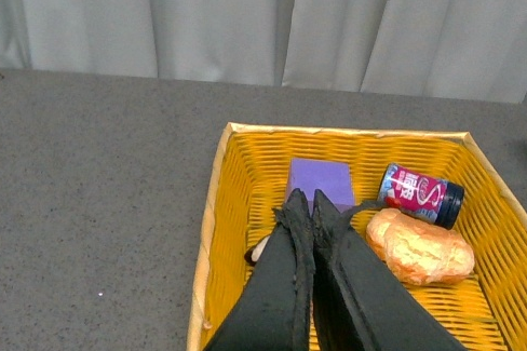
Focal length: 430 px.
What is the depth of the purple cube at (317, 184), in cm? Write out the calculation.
Actual size ≈ 6.1 cm
Opposite edges: (287, 184), (351, 184)
Size in pixels = 351 - 287 = 64 px
Depth = focal length * actual size / size in pixels = 430 * 6.1 / 64 = 41.0 cm
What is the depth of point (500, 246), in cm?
39.3
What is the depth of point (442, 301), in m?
0.379
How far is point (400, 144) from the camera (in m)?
0.492
